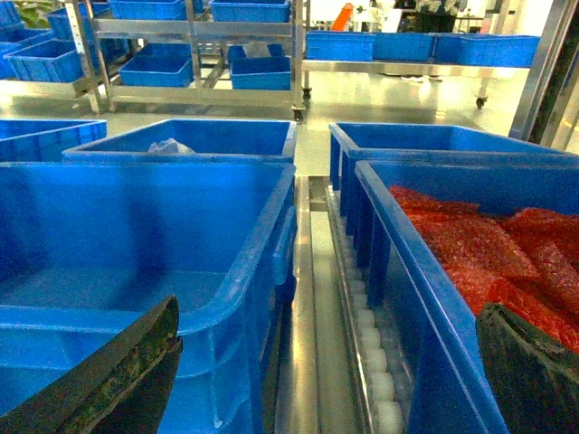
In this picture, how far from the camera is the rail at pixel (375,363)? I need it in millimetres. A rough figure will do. 398 mm
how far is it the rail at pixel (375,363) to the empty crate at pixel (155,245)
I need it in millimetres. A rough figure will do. 330 mm
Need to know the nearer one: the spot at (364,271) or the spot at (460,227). the spot at (460,227)
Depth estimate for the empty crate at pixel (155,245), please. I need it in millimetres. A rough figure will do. 510 mm
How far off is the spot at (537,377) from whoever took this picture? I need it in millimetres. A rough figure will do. 76 mm
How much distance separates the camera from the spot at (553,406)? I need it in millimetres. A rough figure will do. 73 mm
